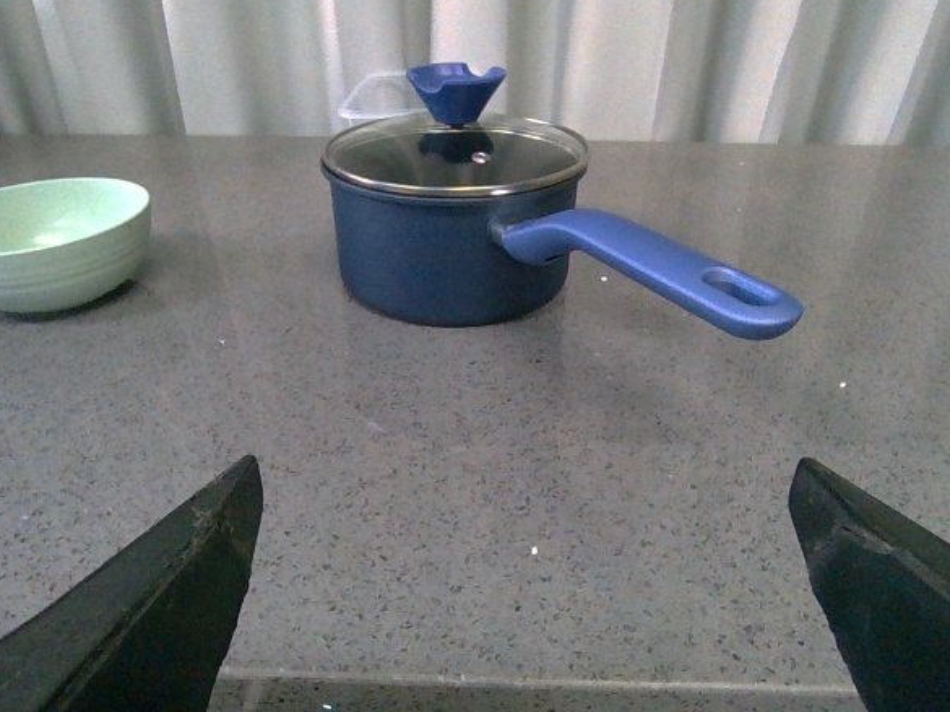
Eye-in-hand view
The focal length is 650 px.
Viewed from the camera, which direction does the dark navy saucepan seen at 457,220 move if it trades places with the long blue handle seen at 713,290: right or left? right
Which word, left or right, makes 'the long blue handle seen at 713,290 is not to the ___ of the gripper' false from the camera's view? right
